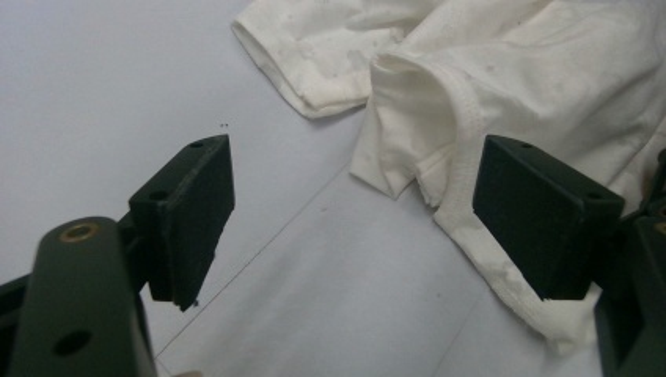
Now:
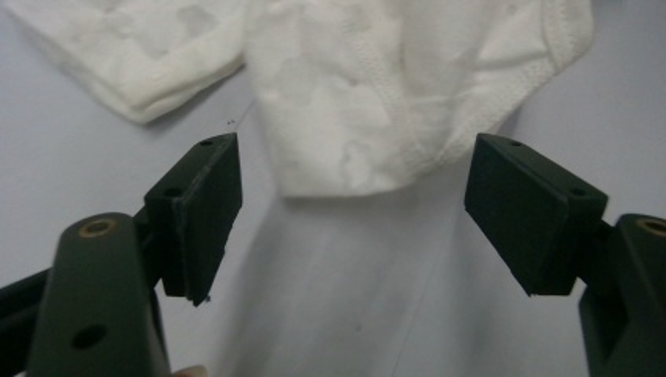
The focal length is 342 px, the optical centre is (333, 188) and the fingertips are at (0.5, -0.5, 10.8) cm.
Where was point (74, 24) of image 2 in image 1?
[281, 43]
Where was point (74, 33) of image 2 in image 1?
[280, 49]
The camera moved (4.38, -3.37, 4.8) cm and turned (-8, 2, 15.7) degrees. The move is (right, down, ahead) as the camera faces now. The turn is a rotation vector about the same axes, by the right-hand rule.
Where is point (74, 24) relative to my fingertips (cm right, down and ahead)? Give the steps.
In image 1: (281, 43)
Lens distortion: small
Without the rotation = (281, 43) rotated by (8, -2, -15.7) degrees = (218, 5)
Parallax in x = 218 - 74 = 144 px
Pixels from centre = 218 - 333 = -115 px
Depth = (focal length * move right - pixels from centre * move ahead) / parallax = (342 * 4.38 - (-115) * 4.8) / 144 = (1497.96 - (-552)) / 144 = 2049.96 / 144 = 14.2 cm
Right of the camera ~ -10.9 cm
Down from the camera ~ -6.9 cm
Offset = (right, down, depth) - fingertips = (-10.9, -6.9, 14.2) - (0.5, -0.5, 10.8) = (-11.4, -6.4, 3.4) cm
Between the fingers? no
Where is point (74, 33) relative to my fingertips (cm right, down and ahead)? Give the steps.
In image 1: (280, 49)
Lens distortion: small
Without the rotation = (280, 49) rotated by (8, -2, -15.7) degrees = (219, 12)
Parallax in x = 219 - 74 = 145 px
Pixels from centre = 219 - 333 = -114 px
Depth = (focal length * move right - pixels from centre * move ahead) / parallax = (342 * 4.38 - (-114) * 4.8) / 145 = (1497.96 - (-547.2)) / 145 = 2045.16 / 145 = 14.1 cm
Right of the camera ~ -10.8 cm
Down from the camera ~ -6.5 cm
Offset = (right, down, depth) - fingertips = (-10.8, -6.5, 14.1) - (0.5, -0.5, 10.8) = (-11.3, -6.0, 3.3) cm
Between the fingers? no
